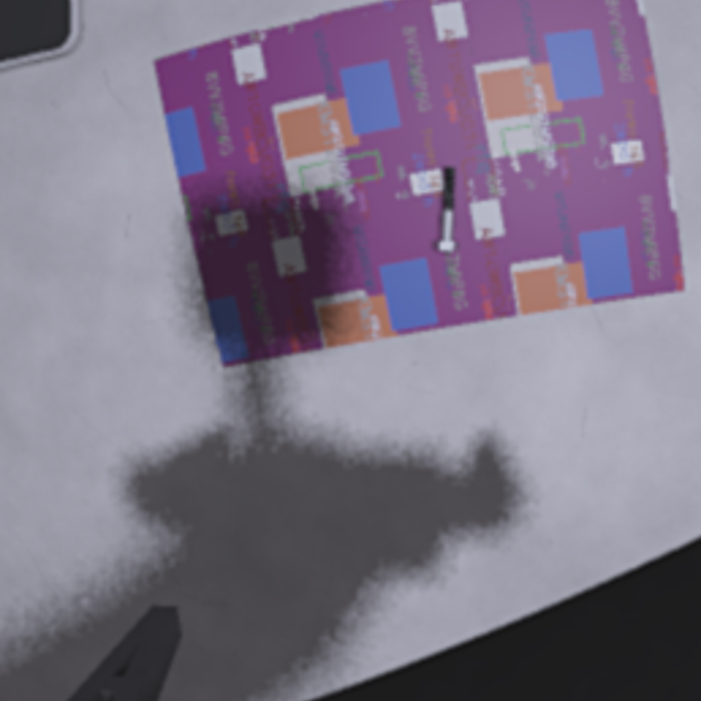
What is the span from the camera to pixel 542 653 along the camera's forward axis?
76.0 cm

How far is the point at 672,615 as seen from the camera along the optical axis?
2.286 ft

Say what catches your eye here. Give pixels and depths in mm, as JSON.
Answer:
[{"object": "bolt", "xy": [446, 216], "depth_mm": 259}, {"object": "book", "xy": [373, 145], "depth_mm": 263}]

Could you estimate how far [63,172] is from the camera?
30.6 centimetres

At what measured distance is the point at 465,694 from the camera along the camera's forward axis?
76.3 cm

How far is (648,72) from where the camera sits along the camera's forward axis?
24.3 cm

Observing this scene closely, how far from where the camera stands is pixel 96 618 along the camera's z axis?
0.36m
